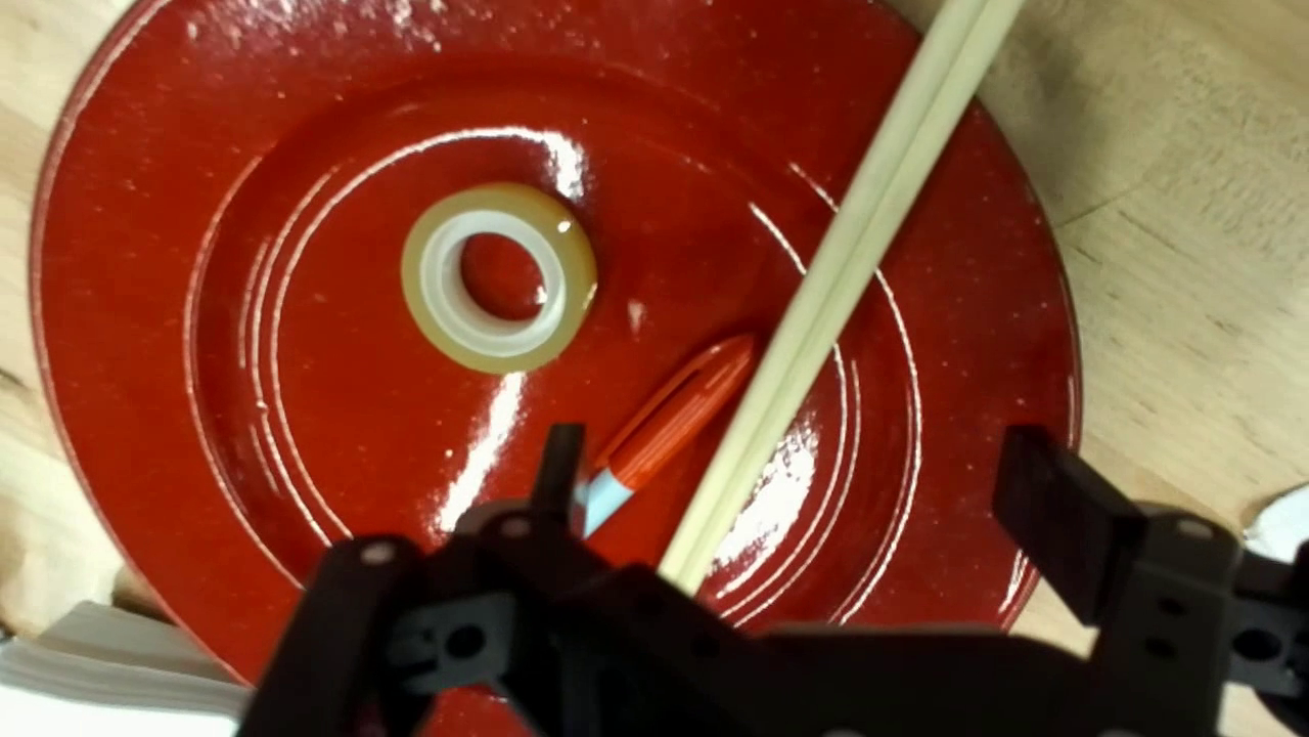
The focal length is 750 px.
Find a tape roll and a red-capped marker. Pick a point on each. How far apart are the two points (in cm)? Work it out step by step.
Tape roll: at (568, 288), depth ≈ 17.9 cm
Red-capped marker: at (680, 417), depth ≈ 19.0 cm
Difference in the image plane ≈ 4.2 cm
Depth difference = 19.0 − 17.9 = 1.1 cm
Distance = √(difference in the image plane² + depth difference²) = √(4.2² + 1.1²) = 4.3 cm
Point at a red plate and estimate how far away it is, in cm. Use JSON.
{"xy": [133, 265], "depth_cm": 18.9}
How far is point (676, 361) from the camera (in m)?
0.192
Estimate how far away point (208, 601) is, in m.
0.228
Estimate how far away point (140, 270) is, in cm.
19.0
